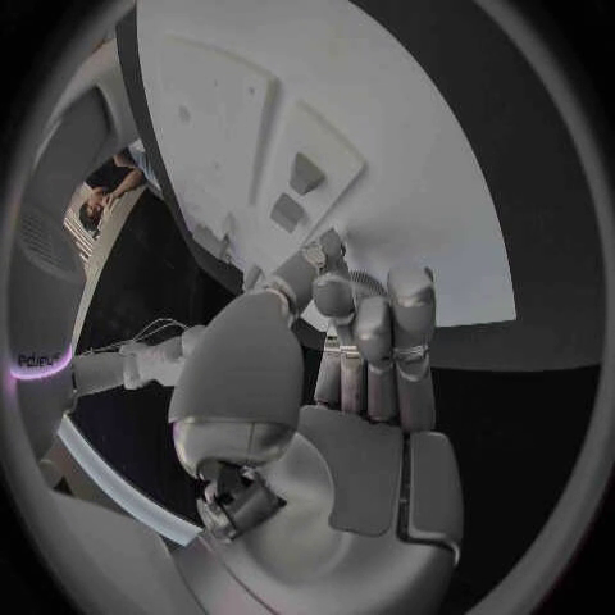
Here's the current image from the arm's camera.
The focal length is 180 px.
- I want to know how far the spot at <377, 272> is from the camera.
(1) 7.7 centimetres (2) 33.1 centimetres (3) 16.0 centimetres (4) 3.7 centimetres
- (3)
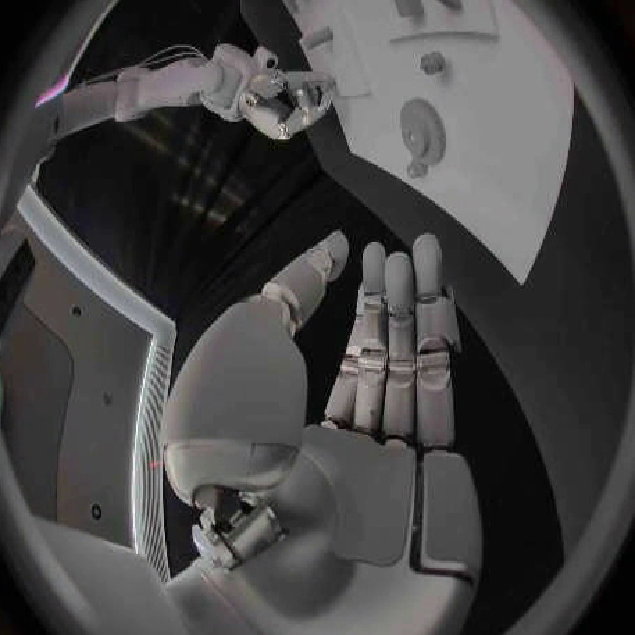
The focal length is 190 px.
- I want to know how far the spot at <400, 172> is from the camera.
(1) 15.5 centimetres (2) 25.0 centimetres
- (2)
